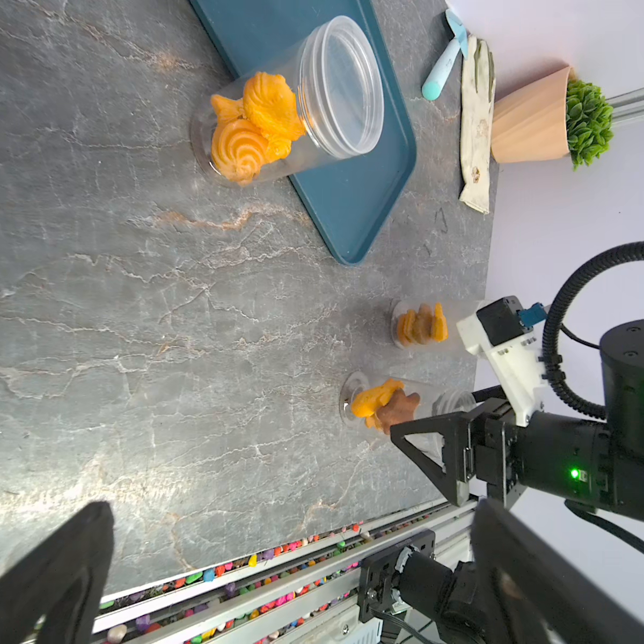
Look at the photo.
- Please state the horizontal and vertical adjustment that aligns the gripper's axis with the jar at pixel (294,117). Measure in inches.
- right: 0.3 inches, up: 3.6 inches
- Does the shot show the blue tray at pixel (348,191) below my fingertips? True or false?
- false
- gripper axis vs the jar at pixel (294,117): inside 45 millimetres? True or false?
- false
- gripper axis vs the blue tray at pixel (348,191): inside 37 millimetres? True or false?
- false
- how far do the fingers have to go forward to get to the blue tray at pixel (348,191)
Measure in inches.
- 13.3 inches
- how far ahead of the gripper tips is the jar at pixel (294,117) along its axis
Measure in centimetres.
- 17.4 centimetres
